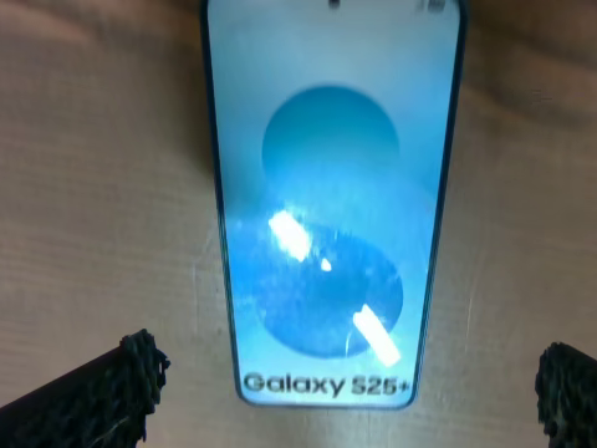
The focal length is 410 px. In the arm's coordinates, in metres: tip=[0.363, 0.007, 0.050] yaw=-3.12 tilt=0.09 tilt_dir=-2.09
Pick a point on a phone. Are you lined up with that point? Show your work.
Phone: at (333, 70)
Spot straight below the gripper: (340, 266)
Error right in the image ~ -0.002 m
Error up in the image ~ 0.065 m
Image right, in the arm's axes = (cos(yaw), sin(yaw)) = (cos(-3.12), sin(-3.12)) = (-1.000, -0.022)
Image up, in the arm's axes = (-sin(yaw), cos(yaw)) = (0.022, -1.000)
Move = error right * image right + error up * image up = -0.002 * (-1.000, -0.022) + 0.065 * (0.022, -1.000) = (0.003, -0.065) m
Goal = tip + move = (0.363, 0.007) + (0.003, -0.065) = (0.366, -0.058) m
Distance to move = sqrt(0.003**2 + (-0.065)**2) = 0.065 m
Lined up (within 0.02 m)? 0.065 >= 0.02, so no
